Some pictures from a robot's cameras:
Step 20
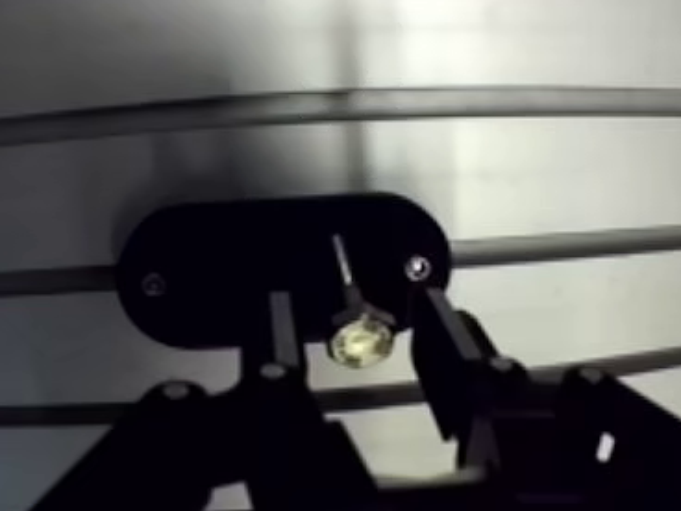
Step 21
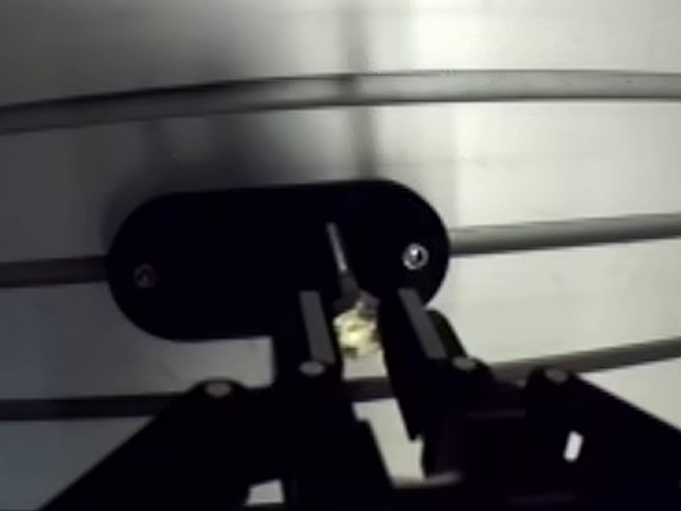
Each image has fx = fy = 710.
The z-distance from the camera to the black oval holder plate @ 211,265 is 207 mm.
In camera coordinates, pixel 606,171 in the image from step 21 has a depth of 229 mm.
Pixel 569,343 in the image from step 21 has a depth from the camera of 248 mm.
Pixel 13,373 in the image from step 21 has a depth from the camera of 218 mm.
